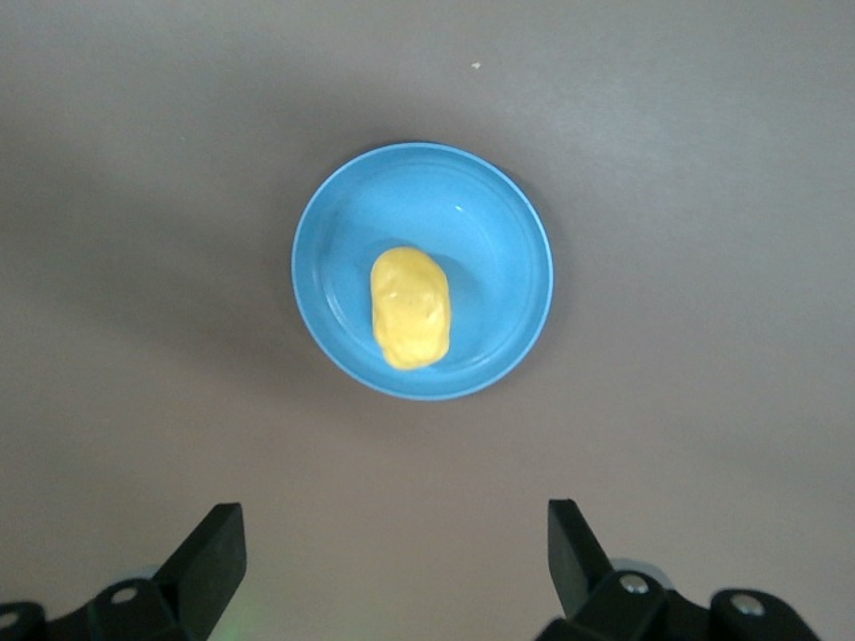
Operator: Find the true width of the potato. Round it. Write numbers in words.
Robot: six centimetres
Operator: What's the real length of the potato, longest dimension? Round it. Write numbers in words.
Robot: nine centimetres
Operator: Let me know the depth of the potato. Round it. Write numbers in words.
Robot: thirty-seven centimetres
